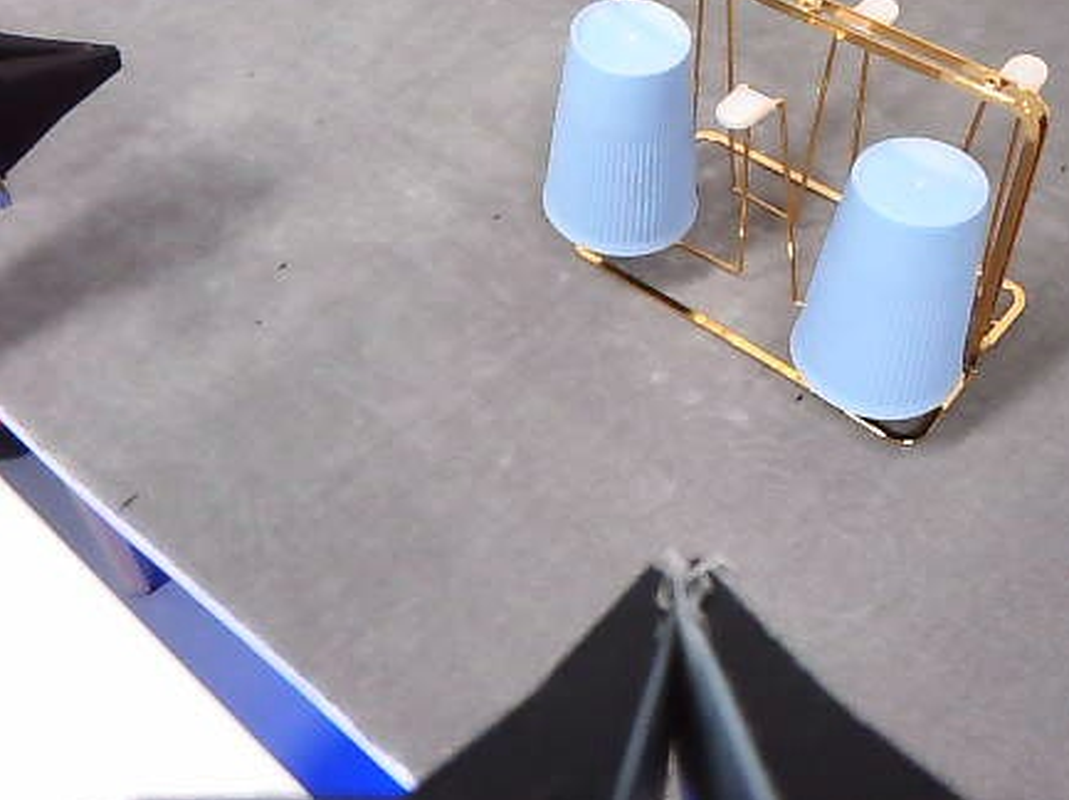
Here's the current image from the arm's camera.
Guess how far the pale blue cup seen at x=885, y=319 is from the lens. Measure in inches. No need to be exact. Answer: 18 inches
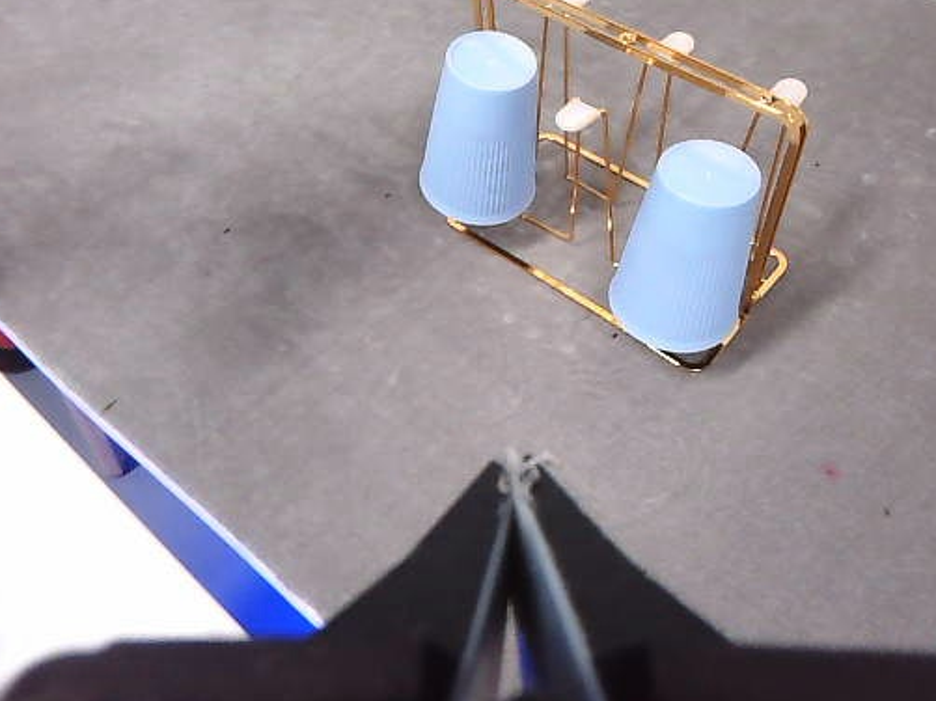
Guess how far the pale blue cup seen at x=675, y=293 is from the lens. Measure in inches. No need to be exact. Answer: 19 inches
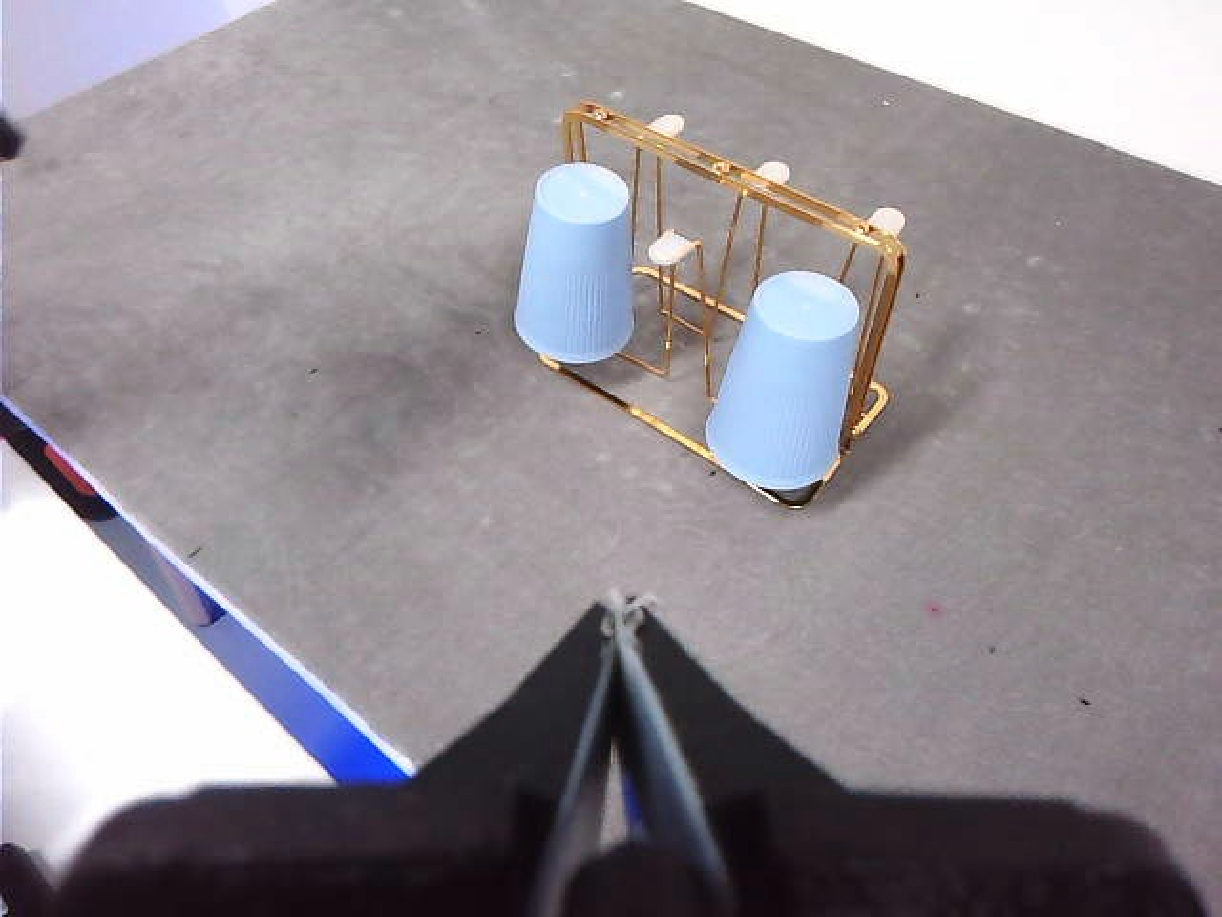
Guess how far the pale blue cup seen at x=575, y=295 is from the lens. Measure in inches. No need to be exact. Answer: 20 inches
